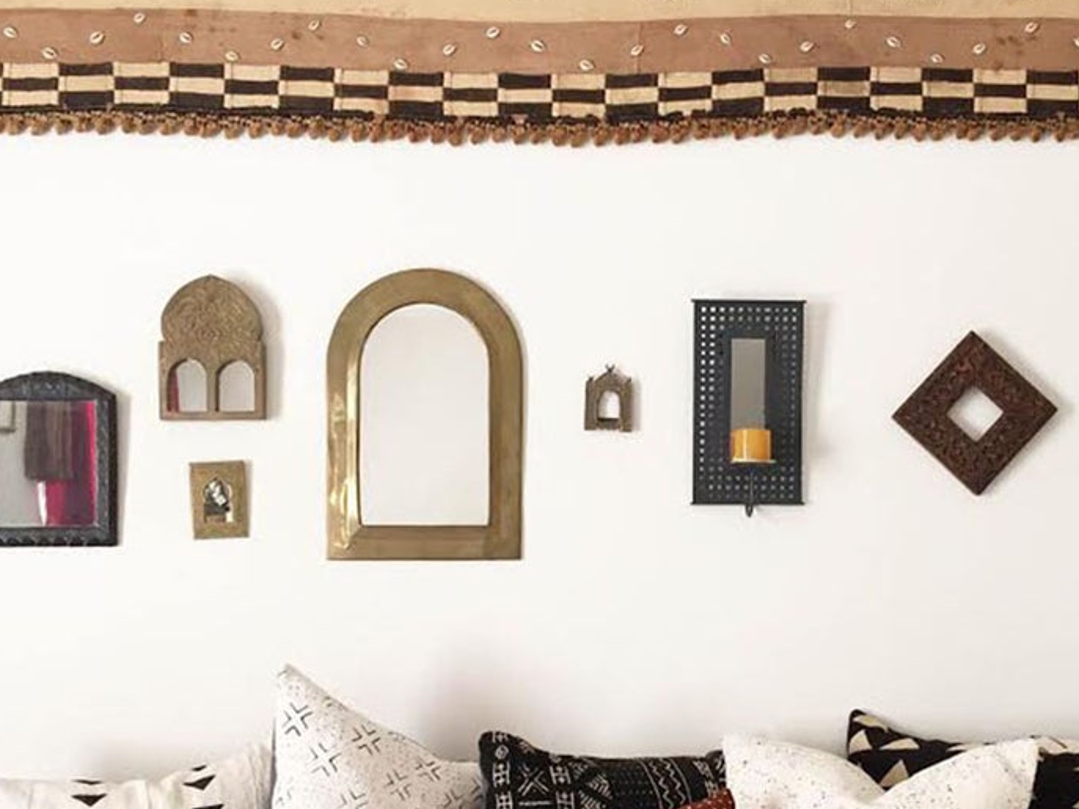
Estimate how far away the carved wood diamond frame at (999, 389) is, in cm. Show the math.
Edge pixels: (1016, 368), (933, 458)
Real size ~ 21.0 cm
Apparent size = sqrt((1016 - 933)**2 + (458 - 368)**2) = 122 px
Focal length ~ 1540 px
Distance from the camera = focal length * real size / apparent size = 1540 * 21.0 / 122 = 265.1 cm
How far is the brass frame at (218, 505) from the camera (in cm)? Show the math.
Edge pixels: (218, 461), (218, 539)
Real size ~ 13.3 cm
Apparent size = 539 - 461 = 78 px
Distance from the camera = focal length * real size / apparent size = 1540 * 13.3 / 78 = 262.6 cm
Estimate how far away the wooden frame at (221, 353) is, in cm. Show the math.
Edge pixels: (212, 275), (212, 420)
Real size ~ 24.5 cm
Apparent size = 420 - 275 = 145 px
Distance from the camera = focal length * real size / apparent size = 1540 * 24.5 / 145 = 260.2 cm
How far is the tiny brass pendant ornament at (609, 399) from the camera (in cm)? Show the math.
Edge pixels: (609, 366), (609, 431)
Real size ~ 11.1 cm
Apparent size = 431 - 366 = 65 px
Distance from the camera = focal length * real size / apparent size = 1540 * 11.1 / 65 = 263.0 cm
